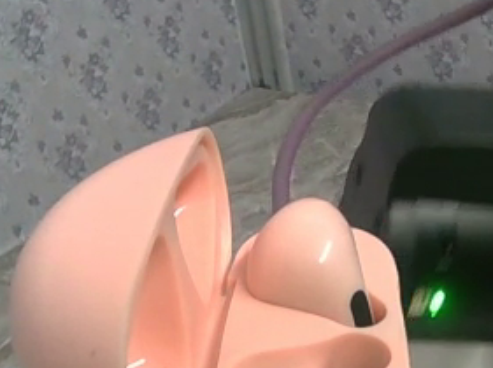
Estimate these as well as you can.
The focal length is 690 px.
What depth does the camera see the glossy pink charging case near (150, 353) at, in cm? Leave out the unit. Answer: 7
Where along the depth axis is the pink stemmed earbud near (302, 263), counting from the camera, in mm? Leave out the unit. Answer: 77
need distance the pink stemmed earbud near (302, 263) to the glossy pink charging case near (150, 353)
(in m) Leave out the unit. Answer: 0.02
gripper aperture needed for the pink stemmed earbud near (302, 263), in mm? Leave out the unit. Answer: 13
